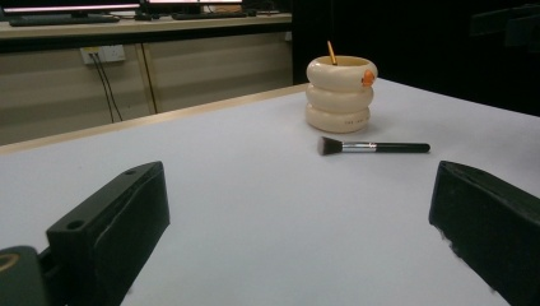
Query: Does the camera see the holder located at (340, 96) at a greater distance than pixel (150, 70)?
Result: no
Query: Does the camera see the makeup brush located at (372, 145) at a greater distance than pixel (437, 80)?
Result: no
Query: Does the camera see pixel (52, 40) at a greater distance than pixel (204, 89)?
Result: no
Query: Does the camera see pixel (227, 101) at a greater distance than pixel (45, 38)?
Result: no
